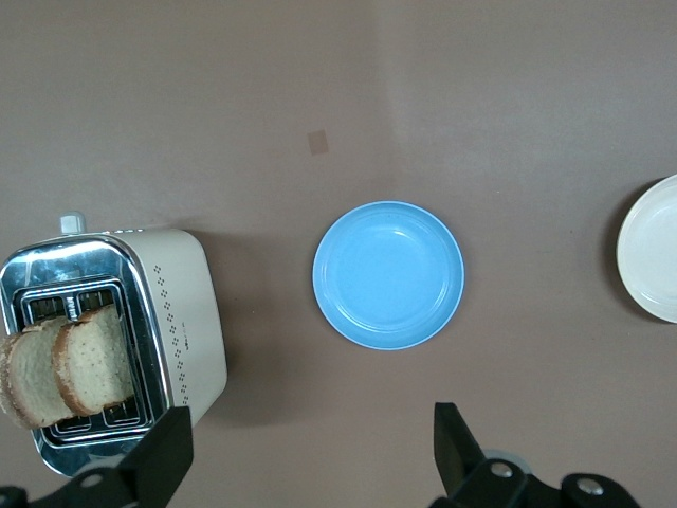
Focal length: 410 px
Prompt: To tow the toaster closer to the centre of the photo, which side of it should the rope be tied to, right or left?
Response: right

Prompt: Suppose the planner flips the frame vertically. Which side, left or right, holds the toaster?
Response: left

